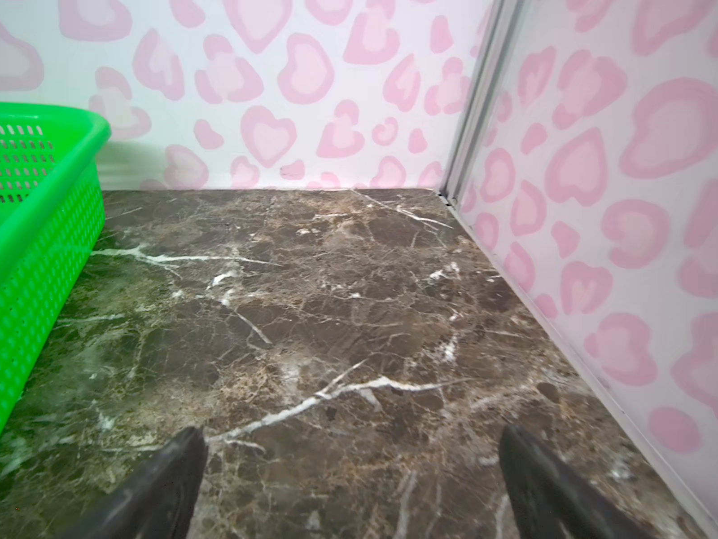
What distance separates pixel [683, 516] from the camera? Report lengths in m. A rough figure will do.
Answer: It's about 0.19 meters away.
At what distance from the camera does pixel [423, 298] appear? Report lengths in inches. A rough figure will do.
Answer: The depth is 12 inches.
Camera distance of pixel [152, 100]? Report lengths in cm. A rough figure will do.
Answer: Roughly 36 centimeters.
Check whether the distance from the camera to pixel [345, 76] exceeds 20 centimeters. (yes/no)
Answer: yes
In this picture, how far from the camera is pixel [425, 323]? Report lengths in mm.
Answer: Close to 273 millimeters.
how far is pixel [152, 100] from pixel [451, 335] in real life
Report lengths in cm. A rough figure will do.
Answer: They're about 42 centimeters apart.
